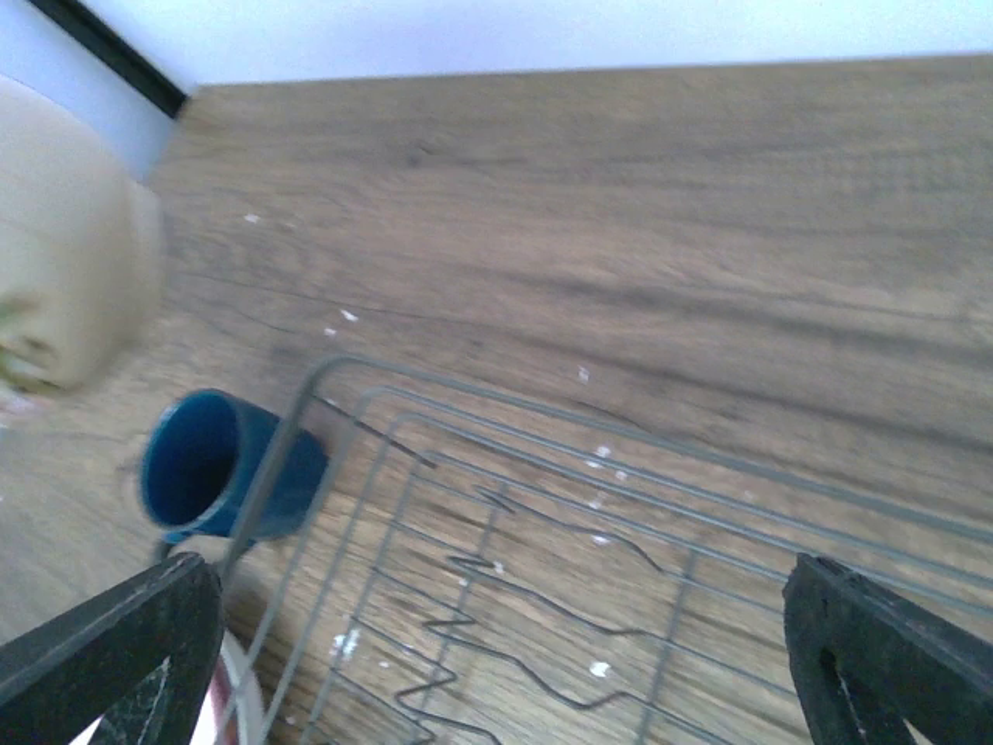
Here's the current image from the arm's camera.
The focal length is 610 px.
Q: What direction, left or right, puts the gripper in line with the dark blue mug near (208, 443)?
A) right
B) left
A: B)
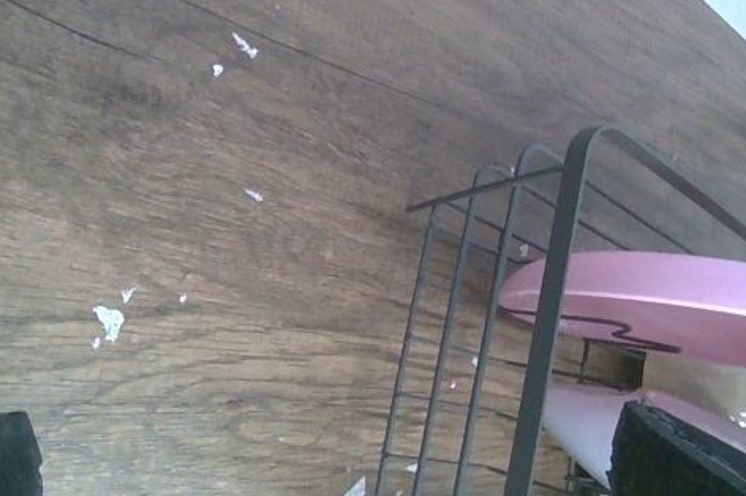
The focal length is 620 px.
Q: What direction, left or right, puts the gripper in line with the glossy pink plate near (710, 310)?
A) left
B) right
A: B)
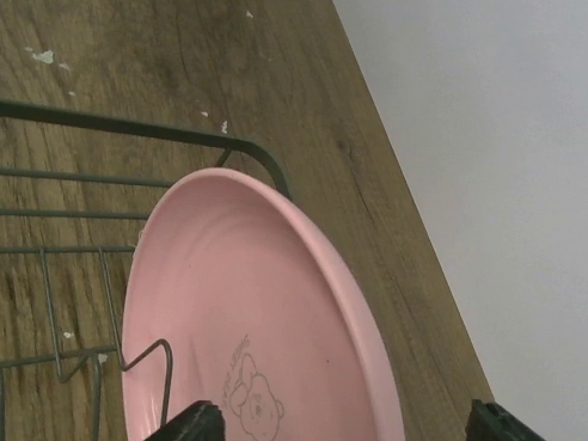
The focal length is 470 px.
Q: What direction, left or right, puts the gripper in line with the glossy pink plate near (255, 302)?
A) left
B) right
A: A)
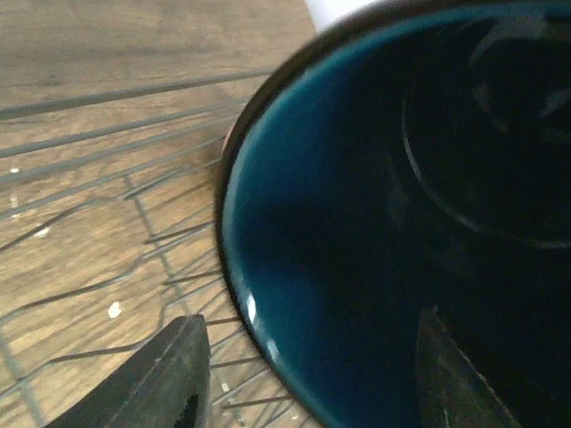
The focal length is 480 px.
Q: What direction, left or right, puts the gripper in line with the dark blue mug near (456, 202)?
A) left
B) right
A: B)
